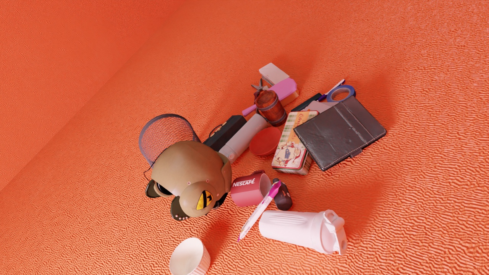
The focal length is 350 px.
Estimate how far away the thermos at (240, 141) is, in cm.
124.0
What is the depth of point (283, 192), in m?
0.970
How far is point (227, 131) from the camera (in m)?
1.319
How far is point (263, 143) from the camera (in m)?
1.160
